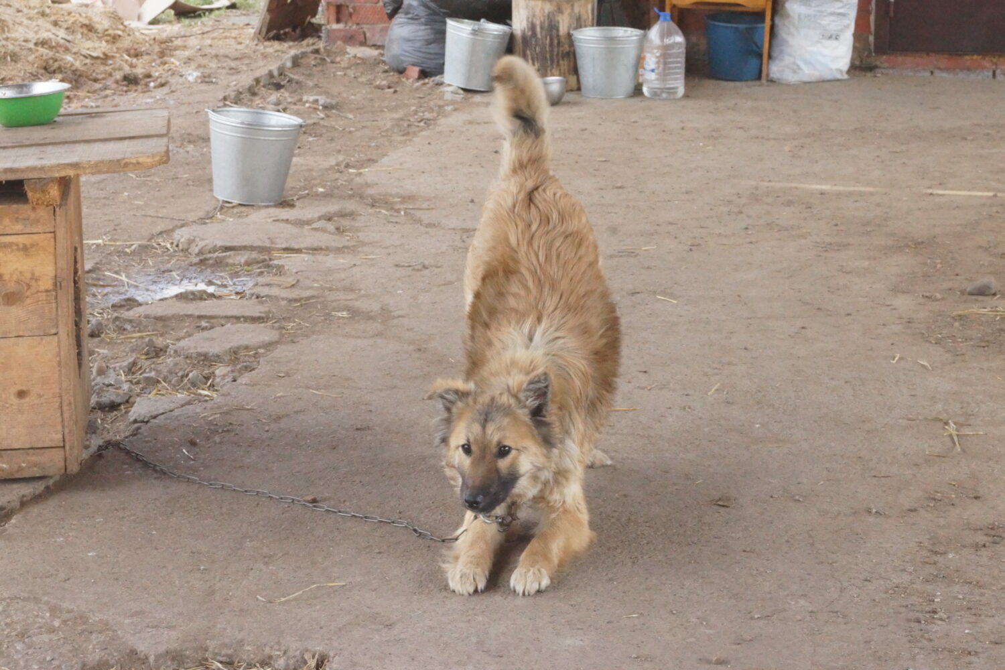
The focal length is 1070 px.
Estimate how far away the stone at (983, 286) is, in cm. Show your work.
Endpoints: (966, 289), (997, 289)
Physical size ~ 17.3 cm
Apparent size = 997 - 966 = 31 px
Distance from the camera = focal length * physical size / apparent size = 1070 * 17.3 / 31 = 597.1 cm
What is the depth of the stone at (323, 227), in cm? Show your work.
Endpoints: (310, 225), (338, 231)
Physical size ~ 19.6 cm
Apparent size = sqrt((338 - 310)**2 + (231 - 225)**2) = 29 px
Distance from the camera = focal length * physical size / apparent size = 1070 * 19.6 / 29 = 723.2 cm
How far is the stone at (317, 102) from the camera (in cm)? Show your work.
Endpoints: (303, 101), (336, 102)
Physical size ~ 34.2 cm
Apparent size = sqrt((336 - 303)**2 + (102 - 101)**2) = 33 px
Distance from the camera = focal length * physical size / apparent size = 1070 * 34.2 / 33 = 1108.9 cm
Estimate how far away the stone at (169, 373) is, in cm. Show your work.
Endpoints: (142, 373), (188, 373)
Physical size ~ 21.7 cm
Apparent size = 188 - 142 = 46 px
Distance from the camera = focal length * physical size / apparent size = 1070 * 21.7 / 46 = 504.8 cm
